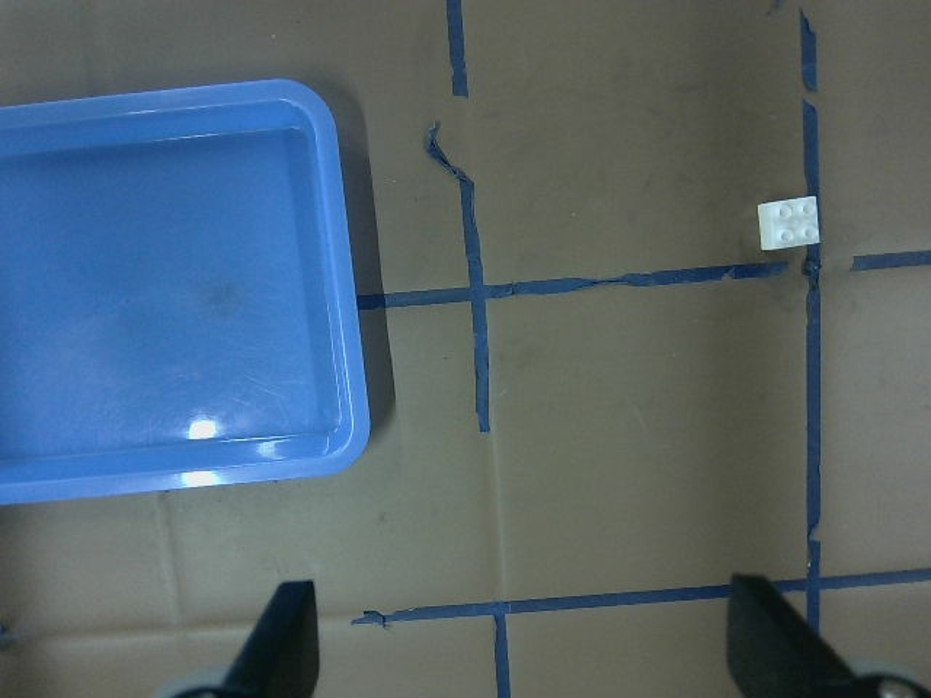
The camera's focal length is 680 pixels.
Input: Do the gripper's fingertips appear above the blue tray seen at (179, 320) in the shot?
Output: No.
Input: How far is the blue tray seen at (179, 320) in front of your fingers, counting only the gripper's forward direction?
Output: Approximately 33.0 centimetres.
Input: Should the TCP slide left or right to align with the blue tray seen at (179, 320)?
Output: Pretty sure it's left.
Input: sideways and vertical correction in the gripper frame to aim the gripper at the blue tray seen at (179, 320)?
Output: Go 22.0 centimetres to the left and 4.2 centimetres up.
